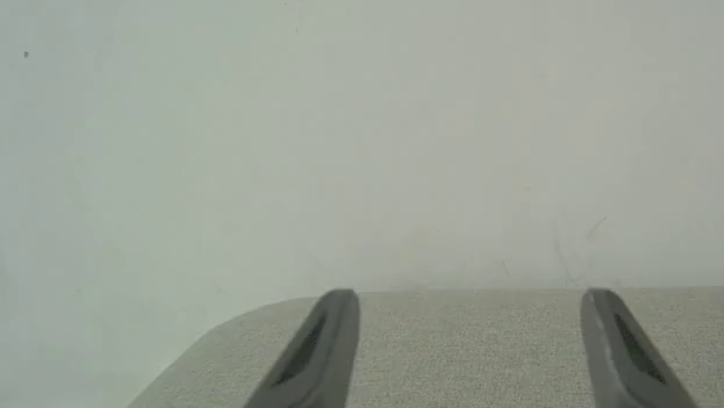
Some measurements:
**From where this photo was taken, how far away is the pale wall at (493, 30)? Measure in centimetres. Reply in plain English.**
It's about 47.8 cm away.

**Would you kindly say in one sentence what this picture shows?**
Two grey gripper fingers stand apart in front of a textured grey surface, with a plain, pale, lightly marked wall behind it.

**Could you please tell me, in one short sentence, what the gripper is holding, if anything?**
The gripper isn't holding anything.

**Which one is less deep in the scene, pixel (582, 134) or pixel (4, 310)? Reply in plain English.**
Pixel (582, 134) is in front.

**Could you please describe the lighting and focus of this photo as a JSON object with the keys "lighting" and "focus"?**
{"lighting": "dim and even", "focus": "slightly soft"}

